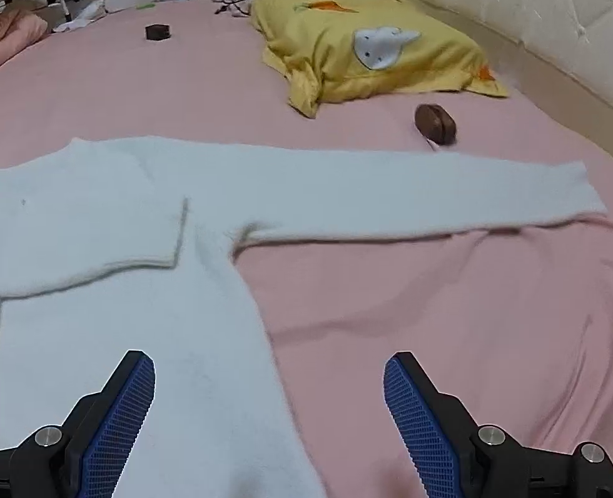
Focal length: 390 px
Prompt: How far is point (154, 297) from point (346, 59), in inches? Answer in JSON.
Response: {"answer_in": 17.6}

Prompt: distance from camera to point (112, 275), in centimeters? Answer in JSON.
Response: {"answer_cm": 30.4}

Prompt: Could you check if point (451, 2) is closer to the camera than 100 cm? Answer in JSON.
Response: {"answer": true}

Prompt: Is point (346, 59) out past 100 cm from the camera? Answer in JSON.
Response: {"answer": false}

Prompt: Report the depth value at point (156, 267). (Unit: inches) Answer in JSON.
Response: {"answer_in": 12.3}

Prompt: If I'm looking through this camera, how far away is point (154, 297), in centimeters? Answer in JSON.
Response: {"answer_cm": 28.9}

